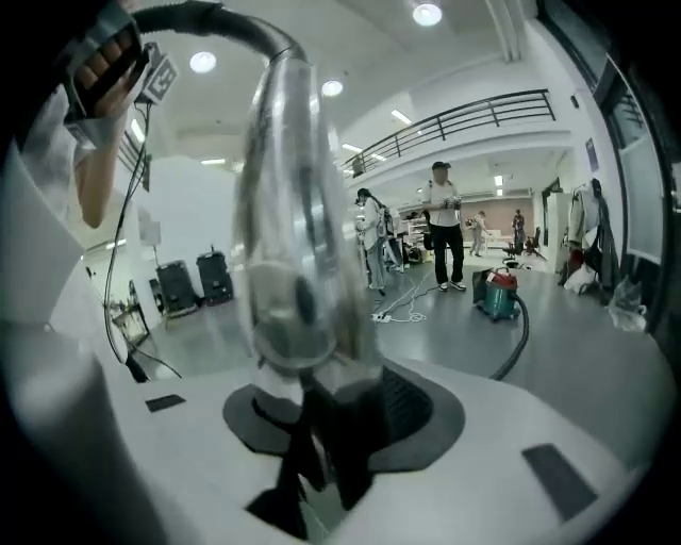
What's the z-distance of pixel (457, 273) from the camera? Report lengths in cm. 220.0
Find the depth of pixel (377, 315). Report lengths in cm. 181.0
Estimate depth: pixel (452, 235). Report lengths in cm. 207.1
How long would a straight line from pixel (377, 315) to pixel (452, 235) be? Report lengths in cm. 161.8
